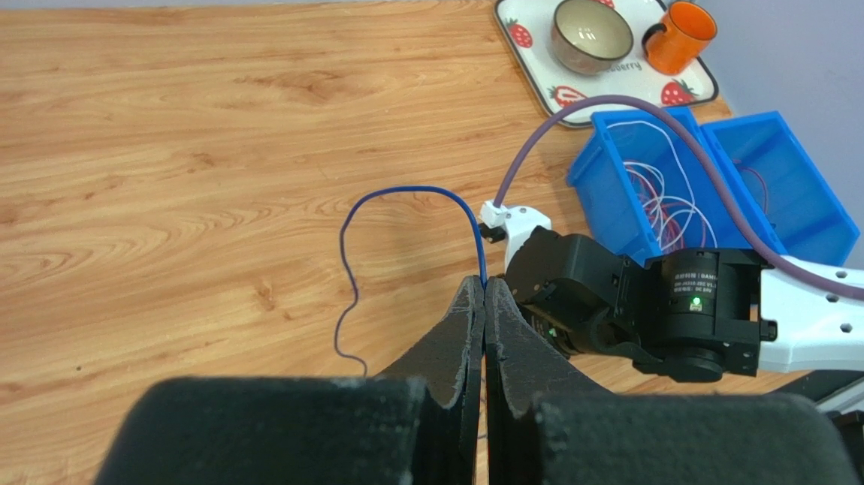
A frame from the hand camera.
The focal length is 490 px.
Input: Stitching this image onto the left end of a panorama, would the orange cup sit nearer the stitch line than the far edge?
Output: yes
Input: Would the orange cup be on the right or left hand side of a person looking over the camera's shoulder?
Output: right
